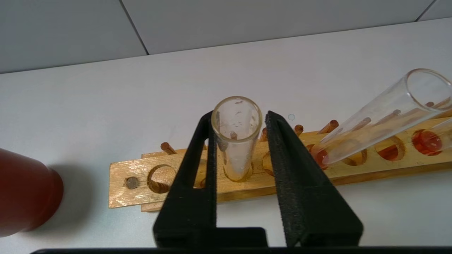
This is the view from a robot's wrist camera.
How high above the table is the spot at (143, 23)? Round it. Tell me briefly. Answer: The spot at (143, 23) is 6 cm above the table.
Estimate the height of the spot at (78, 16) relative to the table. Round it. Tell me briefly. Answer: The spot at (78, 16) is 8 cm above the table.
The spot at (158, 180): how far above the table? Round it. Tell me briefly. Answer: Relative to the table, the height of the spot at (158, 180) is 8 cm.
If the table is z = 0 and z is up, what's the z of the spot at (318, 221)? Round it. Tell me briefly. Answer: Measured up from the table, the spot at (318, 221) is at 19 cm.
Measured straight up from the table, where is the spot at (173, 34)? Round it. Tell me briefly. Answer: Relative to the table, the height of the spot at (173, 34) is 3 cm.
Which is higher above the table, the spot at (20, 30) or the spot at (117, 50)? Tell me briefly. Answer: The one that's higher is the spot at (20, 30).
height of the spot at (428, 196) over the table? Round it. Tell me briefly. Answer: Measured up from the table, the spot at (428, 196) is at 0 cm.
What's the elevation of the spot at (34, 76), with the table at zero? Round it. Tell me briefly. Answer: Relative to the table, the height of the spot at (34, 76) is 0 cm.
